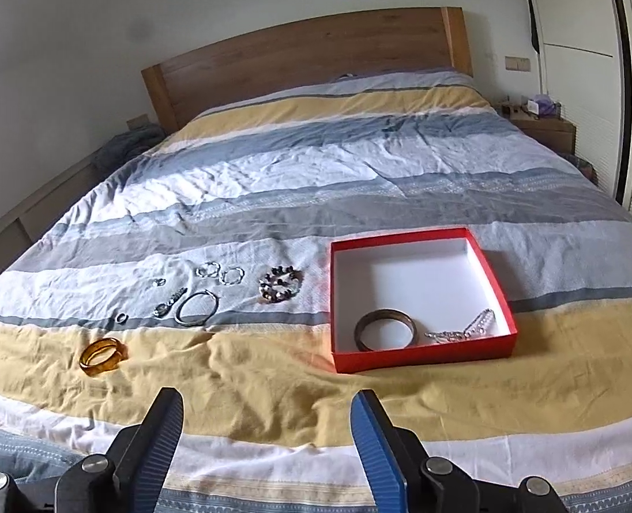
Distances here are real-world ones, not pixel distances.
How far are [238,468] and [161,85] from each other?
2.18 meters

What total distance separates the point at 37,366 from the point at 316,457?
0.50 meters

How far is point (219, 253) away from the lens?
61.7 centimetres

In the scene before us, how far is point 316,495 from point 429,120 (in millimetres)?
1288

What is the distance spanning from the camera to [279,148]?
3.773 ft

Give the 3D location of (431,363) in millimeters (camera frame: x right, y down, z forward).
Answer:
(124, 108, 349)

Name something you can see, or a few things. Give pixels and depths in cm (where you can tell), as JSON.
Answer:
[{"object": "dark bangle", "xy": [386, 330]}, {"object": "wooden headboard", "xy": [305, 62], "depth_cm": 175.0}, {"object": "beaded bracelet", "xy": [279, 284]}, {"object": "silver chain", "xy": [461, 330]}, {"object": "red box", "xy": [427, 356], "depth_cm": 34.4}, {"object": "amber bangle", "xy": [104, 356]}]

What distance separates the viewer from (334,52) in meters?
1.70

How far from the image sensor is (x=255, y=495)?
25.5 cm

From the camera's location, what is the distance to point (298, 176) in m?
0.90

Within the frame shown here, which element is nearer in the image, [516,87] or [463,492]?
[463,492]

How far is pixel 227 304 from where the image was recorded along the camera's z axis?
495 mm

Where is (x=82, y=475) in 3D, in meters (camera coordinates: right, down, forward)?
(-0.051, 0.048, 0.055)

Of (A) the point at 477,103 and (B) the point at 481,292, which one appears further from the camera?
(A) the point at 477,103

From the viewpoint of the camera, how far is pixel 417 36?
1.60 m

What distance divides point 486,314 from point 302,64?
178.0 cm

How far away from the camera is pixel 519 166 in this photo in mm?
766

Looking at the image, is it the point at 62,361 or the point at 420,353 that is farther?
the point at 62,361
